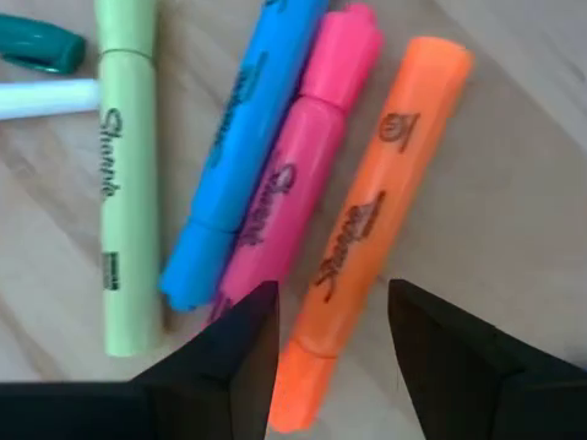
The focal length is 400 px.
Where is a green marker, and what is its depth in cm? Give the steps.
Location: (130, 329)
Endpoints: (102, 178), (156, 177)
Apparent size = sqrt((156 - 102)^2 + (178 - 177)^2) = 54 px
True size: about 1.6 cm
Distance = focal length * true size / apparent size = 400 * 1.6 / 54 = 11.9 cm
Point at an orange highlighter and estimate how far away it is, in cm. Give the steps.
Location: (438, 61)
Endpoints: (335, 223), (390, 248)
Apparent size = sqrt((390 - 335)^2 + (248 - 223)^2) = 60 px
True size: about 1.7 cm
Distance = focal length * true size / apparent size = 400 * 1.7 / 60 = 11.3 cm
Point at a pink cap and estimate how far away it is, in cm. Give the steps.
Location: (347, 47)
Endpoints: (315, 43), (374, 64)
Apparent size = sqrt((374 - 315)^2 + (64 - 43)^2) = 63 px
True size: about 1.8 cm
Distance = focal length * true size / apparent size = 400 * 1.8 / 63 = 11.4 cm
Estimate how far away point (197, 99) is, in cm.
13.1
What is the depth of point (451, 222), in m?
0.120
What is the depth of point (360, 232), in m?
0.111
